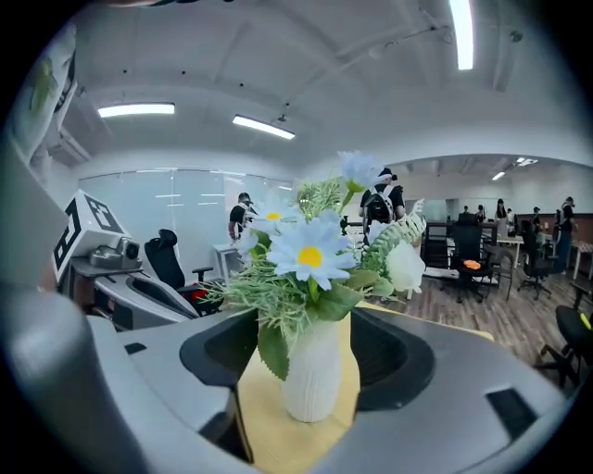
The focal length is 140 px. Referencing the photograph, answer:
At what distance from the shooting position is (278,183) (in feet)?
13.360

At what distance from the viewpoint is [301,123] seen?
3141 mm

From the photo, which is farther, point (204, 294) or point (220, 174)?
point (220, 174)

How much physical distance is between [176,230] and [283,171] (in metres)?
3.323

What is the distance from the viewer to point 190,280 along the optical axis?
102.46 inches

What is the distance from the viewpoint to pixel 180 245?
247.4 centimetres

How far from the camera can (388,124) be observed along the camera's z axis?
225.6cm

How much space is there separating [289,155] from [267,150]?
32.47 inches

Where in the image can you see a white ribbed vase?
(315, 371)

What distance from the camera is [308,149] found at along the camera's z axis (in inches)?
159.01

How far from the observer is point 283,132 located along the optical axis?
2.415 m

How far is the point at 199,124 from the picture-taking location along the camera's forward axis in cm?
235.1

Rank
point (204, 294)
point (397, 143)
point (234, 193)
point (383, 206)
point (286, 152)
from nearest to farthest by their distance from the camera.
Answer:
1. point (204, 294)
2. point (383, 206)
3. point (397, 143)
4. point (234, 193)
5. point (286, 152)

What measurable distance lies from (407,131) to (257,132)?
3679 mm

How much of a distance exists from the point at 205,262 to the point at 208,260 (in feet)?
0.308

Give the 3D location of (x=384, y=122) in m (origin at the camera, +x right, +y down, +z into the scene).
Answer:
(1.907, -2.610, 2.300)

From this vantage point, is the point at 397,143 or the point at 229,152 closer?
the point at 397,143

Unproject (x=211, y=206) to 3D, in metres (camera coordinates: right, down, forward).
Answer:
(-2.022, -0.757, 2.902)
